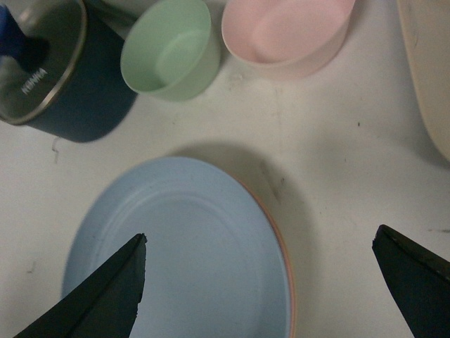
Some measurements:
- Tell me the along-axis distance from the gripper's tips to the light blue plate at (218, 281). (Unit: cm) Answer in JSON.
- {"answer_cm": 8.3}
- tell me up or down in the wrist image to point at the beige plate at (424, 17)
Answer in JSON.
- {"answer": "up"}
- For a straight-on approach to the light blue plate at (218, 281), what lateral and vertical repositioning does the gripper need first, in cm? Answer in JSON. Use signs: + is left and up.
- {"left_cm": 1.4, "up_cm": -12.9}
- What's the distance from my viewpoint to the beige plate at (424, 17), in cm? Answer in JSON.
- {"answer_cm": 21.8}
- Must the jaws be moved left so they line up with the beige plate at (424, 17)? Answer in JSON.
- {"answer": false}
